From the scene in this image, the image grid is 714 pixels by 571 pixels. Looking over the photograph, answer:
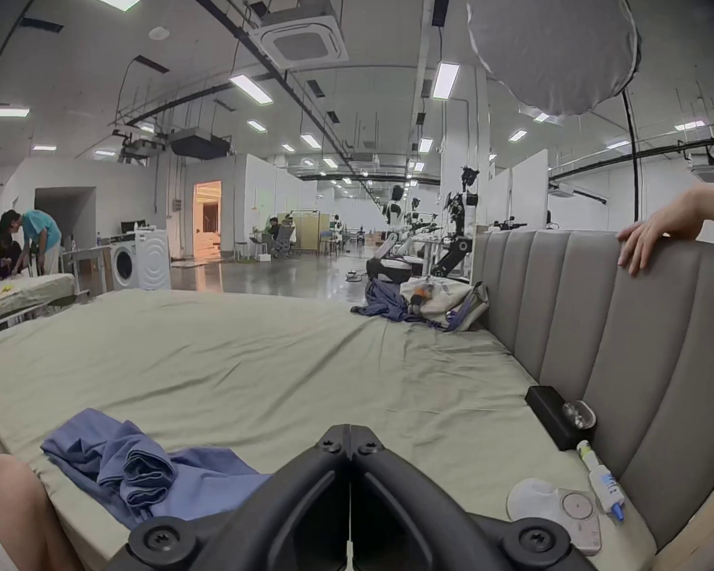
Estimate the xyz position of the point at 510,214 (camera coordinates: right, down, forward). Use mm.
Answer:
(1896, -922, 2996)

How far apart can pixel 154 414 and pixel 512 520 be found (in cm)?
55.8

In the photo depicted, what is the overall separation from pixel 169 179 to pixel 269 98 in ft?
14.210

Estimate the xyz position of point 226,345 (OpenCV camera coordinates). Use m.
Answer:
(-0.345, 0.153, 0.654)

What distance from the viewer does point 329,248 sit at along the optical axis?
7.539 m

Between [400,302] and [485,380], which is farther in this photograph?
[400,302]

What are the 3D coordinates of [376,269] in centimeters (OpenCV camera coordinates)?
(30.3, -25.7, 432.0)

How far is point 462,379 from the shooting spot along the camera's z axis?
54.0cm

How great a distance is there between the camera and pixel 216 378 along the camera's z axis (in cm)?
49.1

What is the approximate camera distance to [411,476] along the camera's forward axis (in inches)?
2.65

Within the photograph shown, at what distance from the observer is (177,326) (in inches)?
29.82

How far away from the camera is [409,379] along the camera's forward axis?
543 millimetres

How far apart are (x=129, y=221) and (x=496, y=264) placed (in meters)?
8.375

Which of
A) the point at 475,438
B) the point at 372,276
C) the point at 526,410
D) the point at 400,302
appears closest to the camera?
the point at 475,438

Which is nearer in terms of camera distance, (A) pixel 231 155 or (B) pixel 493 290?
(B) pixel 493 290

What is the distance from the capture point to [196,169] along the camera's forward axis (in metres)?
6.843

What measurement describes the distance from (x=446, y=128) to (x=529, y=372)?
21.442ft

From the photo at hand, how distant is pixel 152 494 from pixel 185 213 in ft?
28.837

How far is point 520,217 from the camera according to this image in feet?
8.836

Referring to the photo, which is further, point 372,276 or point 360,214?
point 360,214

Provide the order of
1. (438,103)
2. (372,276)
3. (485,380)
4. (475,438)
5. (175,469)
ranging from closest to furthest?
1. (175,469)
2. (475,438)
3. (485,380)
4. (372,276)
5. (438,103)

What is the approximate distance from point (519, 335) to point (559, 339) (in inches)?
7.37

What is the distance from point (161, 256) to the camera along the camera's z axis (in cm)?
285.1
